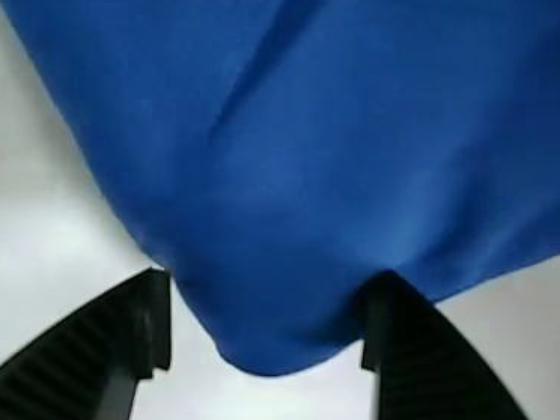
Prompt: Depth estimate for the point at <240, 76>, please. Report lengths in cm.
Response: 12.9 cm

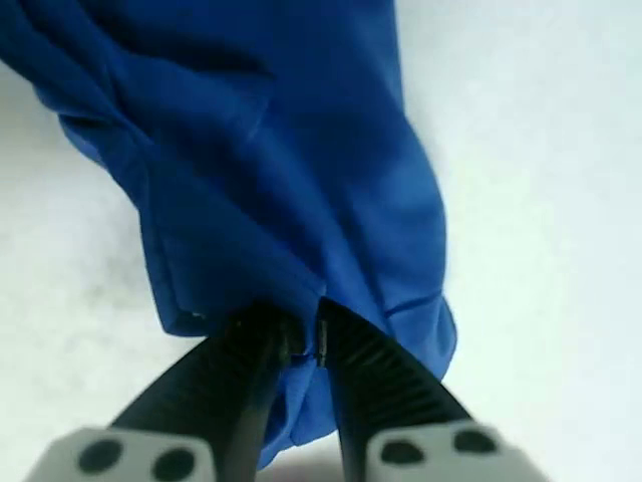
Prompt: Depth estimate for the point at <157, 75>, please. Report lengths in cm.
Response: 13.1 cm

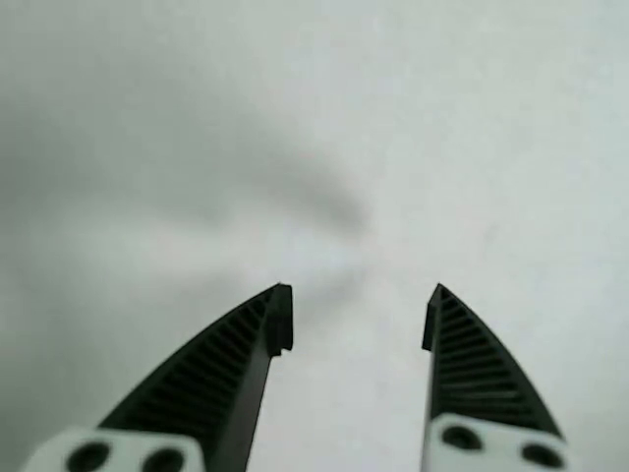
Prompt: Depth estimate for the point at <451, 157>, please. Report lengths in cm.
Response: 13.5 cm

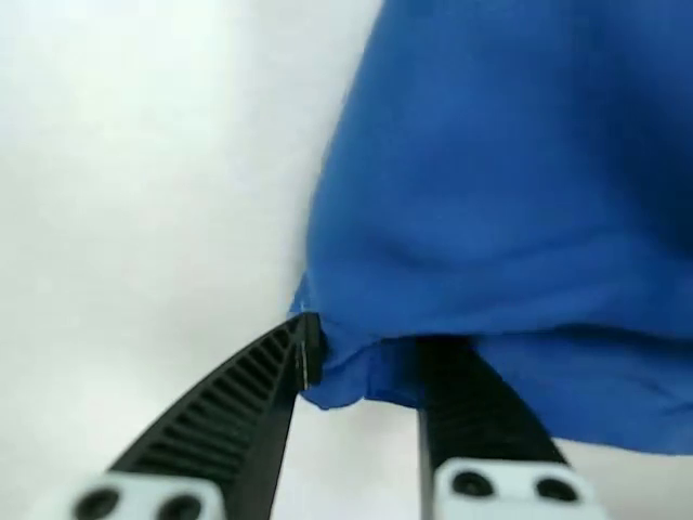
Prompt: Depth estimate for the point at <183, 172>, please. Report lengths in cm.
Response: 14.1 cm

